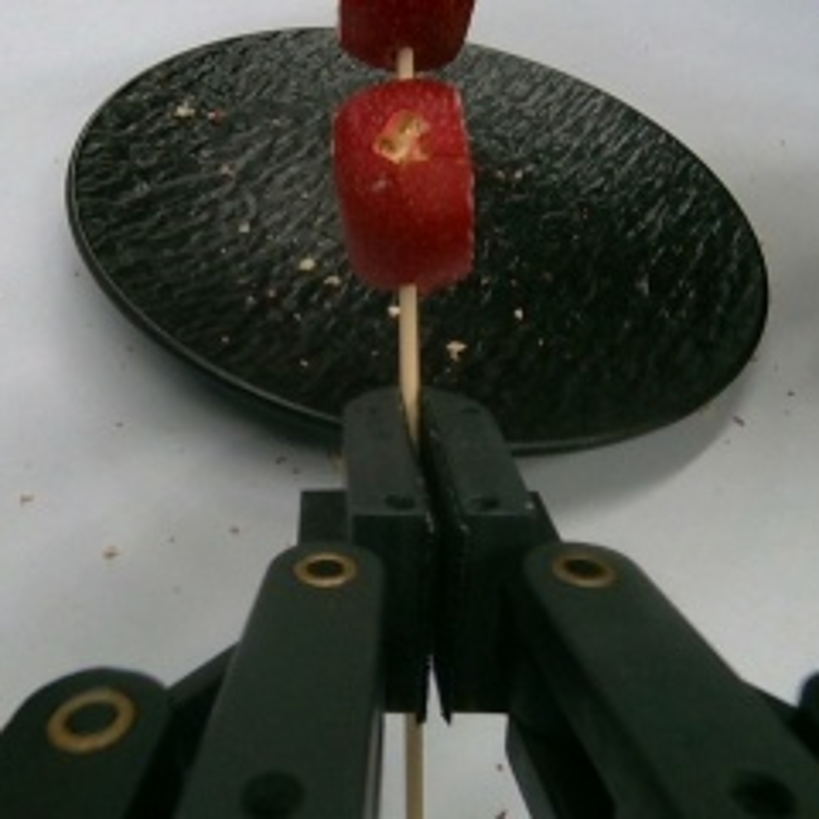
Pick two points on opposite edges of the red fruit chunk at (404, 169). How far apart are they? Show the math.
Real span ≈ 2.3 cm
Edge pixels: (404, 83), (404, 284)
Span in the image = 284 − 83 = 201 px
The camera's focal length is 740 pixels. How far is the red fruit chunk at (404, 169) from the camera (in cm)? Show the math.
Depth = focal length × real span ÷ span in the image = 740 × 2.3 ÷ 201 = 8.5 cm
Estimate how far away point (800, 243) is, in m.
0.271
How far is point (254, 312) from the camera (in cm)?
19.2
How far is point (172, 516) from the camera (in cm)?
16.5
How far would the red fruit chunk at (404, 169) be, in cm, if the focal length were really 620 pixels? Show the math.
Depth = focal length × real span ÷ span in the image = 620 × 2.3 ÷ 201 = 7.1 cm
